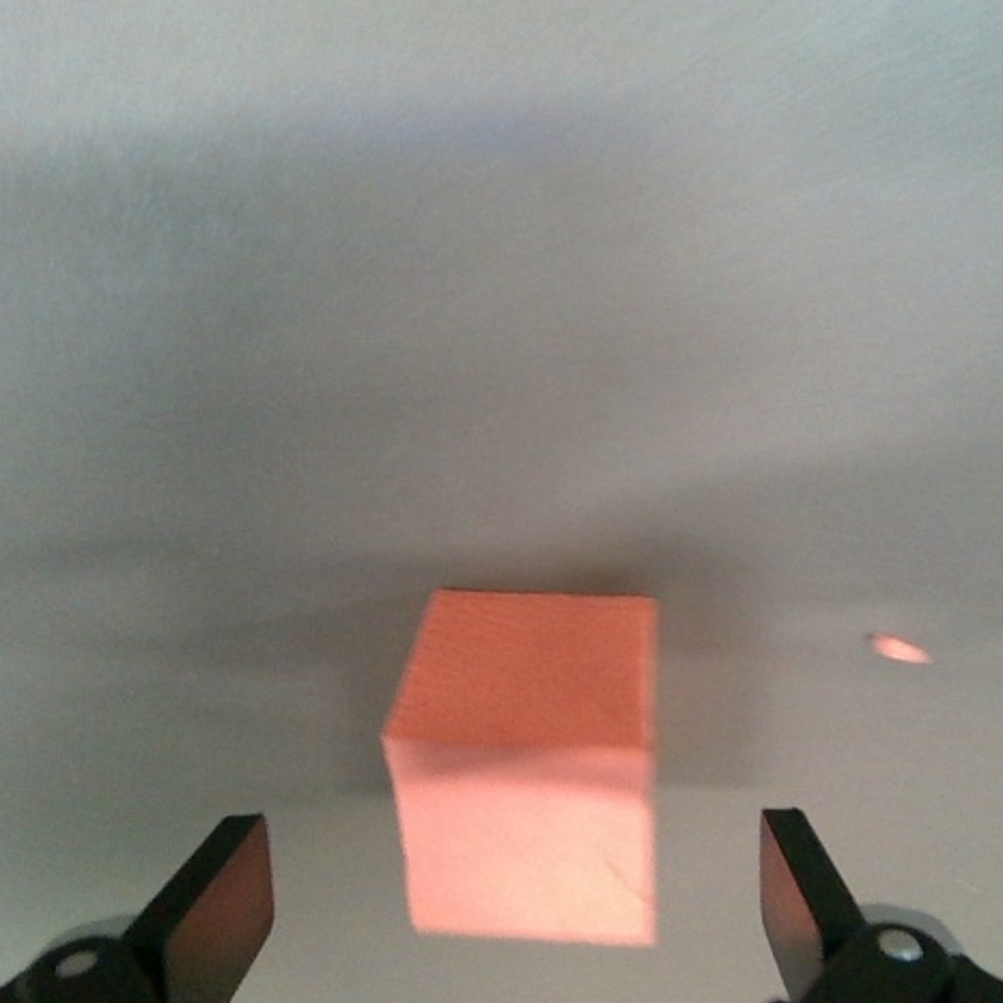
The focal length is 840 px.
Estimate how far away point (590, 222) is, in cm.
19.2
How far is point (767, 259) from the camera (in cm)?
19.2
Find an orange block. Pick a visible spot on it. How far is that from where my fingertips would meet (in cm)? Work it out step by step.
Where the fingertips would meet: pixel (516, 823), depth ≈ 16.4 cm
Orange block: pixel (519, 719), depth ≈ 18.7 cm
Ahead = object depth - fingertip depth = 18.7 - 16.4 = 2.3 cm
Right of the fingertips ≈ -0.1 cm
Down from the fingertips ≈ -1.5 cm
Total distance = √(ahead² + right² + down²) = √(2.3² + (-0.1)² + (-1.5)²) = 2.7 cm
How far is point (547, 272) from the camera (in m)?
0.198
